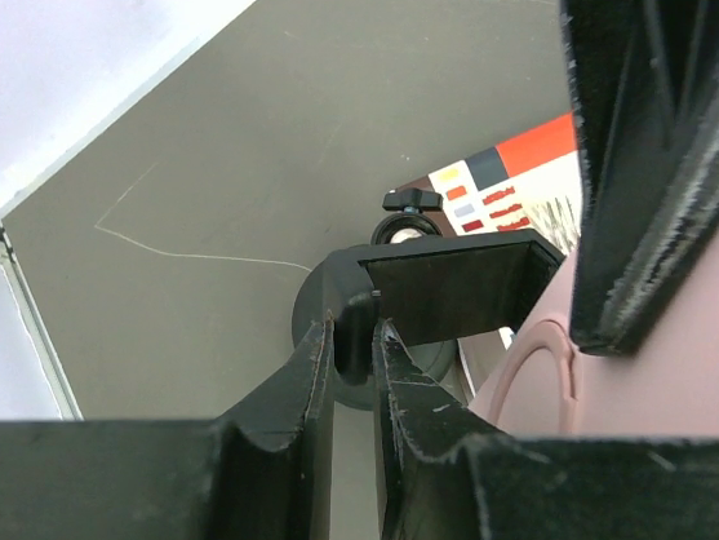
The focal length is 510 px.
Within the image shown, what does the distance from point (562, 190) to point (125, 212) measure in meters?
0.376

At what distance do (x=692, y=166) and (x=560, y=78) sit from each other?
1.159 ft

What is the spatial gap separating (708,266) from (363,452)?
12.15 inches

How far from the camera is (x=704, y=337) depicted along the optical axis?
6.7cm

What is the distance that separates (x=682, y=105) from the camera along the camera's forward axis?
74mm

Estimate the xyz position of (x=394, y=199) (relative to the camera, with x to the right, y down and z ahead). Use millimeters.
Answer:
(26, -52, 375)

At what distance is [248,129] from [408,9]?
0.174 m

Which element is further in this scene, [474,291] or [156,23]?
[156,23]

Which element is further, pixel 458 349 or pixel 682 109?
pixel 458 349

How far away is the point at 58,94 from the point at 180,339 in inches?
11.00

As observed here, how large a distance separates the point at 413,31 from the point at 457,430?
16.52 inches

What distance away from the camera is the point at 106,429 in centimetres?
3.4

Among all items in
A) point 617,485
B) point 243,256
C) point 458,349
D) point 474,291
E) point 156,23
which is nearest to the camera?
point 617,485

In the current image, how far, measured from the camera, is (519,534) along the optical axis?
0.030 meters

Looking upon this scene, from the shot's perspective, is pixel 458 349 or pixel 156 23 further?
pixel 156 23

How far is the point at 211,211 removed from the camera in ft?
1.433

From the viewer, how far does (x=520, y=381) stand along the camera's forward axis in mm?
127

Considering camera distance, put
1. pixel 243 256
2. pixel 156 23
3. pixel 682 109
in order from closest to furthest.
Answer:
pixel 682 109 → pixel 243 256 → pixel 156 23

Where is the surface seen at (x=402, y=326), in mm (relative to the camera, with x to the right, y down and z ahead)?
(13, 17, 156)

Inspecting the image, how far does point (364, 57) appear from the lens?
0.434 meters

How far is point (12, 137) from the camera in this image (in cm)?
48.8

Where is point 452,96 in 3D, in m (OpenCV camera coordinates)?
(0.074, -0.138, 0.400)

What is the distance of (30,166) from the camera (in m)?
0.520
